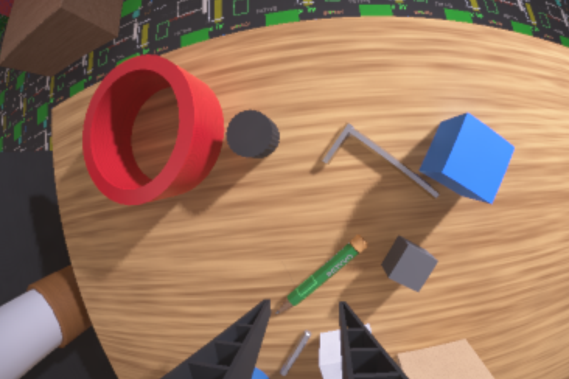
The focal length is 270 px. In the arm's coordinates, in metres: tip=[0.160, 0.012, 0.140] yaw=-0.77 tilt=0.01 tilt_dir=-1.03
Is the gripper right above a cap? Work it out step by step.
Cap: at (252, 134)
Spot straight below the gripper: (310, 266)
Error right in the picture ≈ -0.033 m
Error up in the picture ≈ 0.090 m
Picture right, in the arm's axes = (cos(yaw), sin(yaw)) = (cos(-0.77), sin(-0.77)) = (0.718, -0.696)
Picture up, in the arm's axes = (-sin(yaw), cos(yaw)) = (0.696, 0.718)
Move = error right × picture right + error up × picture up = -0.033 × (0.718, -0.696) + 0.090 × (0.696, 0.718) = (0.039, 0.088) m
Goal = tip + move = (0.160, 0.012) + (0.039, 0.088) = (0.199, 0.100) m
Distance to move = √(0.039² + 0.088²) = 0.096 m
Lined up (within 0.02 m)? 0.096 ≥ 0.02, so no
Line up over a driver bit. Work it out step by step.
Driver bit: at (296, 351)
Spot straight below the gripper: (310, 266)
Error right in the picture ≈ -0.011 m
Error up in the picture ≈ -0.075 m
Picture right, in the arm's axes = (cos(yaw), sin(yaw)) = (cos(-0.77), sin(-0.77)) = (0.718, -0.696)
Picture up, in the arm's axes = (-sin(yaw), cos(yaw)) = (0.696, 0.718)
Move = error right × picture right + error up × picture up = -0.011 × (0.718, -0.696) + (-0.075) × (0.696, 0.718) = (-0.060, -0.046) m
Goal = tip + move = (0.160, 0.012) + (-0.060, -0.046) = (0.100, -0.034) m
Distance to move = √((-0.060)² + (-0.046)²) = 0.076 m
Lined up already (within 0.02 m)? 0.076 ≥ 0.02, so no
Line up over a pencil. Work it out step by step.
Pencil: at (324, 272)
Spot straight below the gripper: (310, 266)
Error right in the picture ≈ 0.010 m
Error up in the picture ≈ -0.002 m
Picture right, in the arm's axes = (cos(yaw), sin(yaw)) = (cos(-0.77), sin(-0.77)) = (0.718, -0.696)
Picture up, in the arm's axes = (-sin(yaw), cos(yaw)) = (0.696, 0.718)
Move = error right × picture right + error up × picture up = 0.010 × (0.718, -0.696) + (-0.002) × (0.696, 0.718) = (0.006, -0.008) m
Goal = tip + move = (0.160, 0.012) + (0.006, -0.008) = (0.166, 0.004) m
Distance to move = √(0.006² + (-0.008)²) = 0.010 m
Lined up already (within 0.02 m)? 0.010 < 0.02, so yes
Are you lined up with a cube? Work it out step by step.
Cube: at (408, 264)
Spot straight below the gripper: (310, 266)
Error right in the picture ≈ 0.064 m
Error up in the picture ≈ 0.010 m
Picture right, in the arm's axes = (cos(yaw), sin(yaw)) = (cos(-0.77), sin(-0.77)) = (0.718, -0.696)
Picture up, in the arm's axes = (-sin(yaw), cos(yaw)) = (0.696, 0.718)
Move = error right × picture right + error up × picture up = 0.064 × (0.718, -0.696) + 0.010 × (0.696, 0.718) = (0.053, -0.037) m
Goal = tip + move = (0.160, 0.012) + (0.053, -0.037) = (0.213, -0.025) m
Distance to move = √(0.053² + (-0.037)²) = 0.065 m
Lined up (within 0.02 m)? 0.065 ≥ 0.02, so no
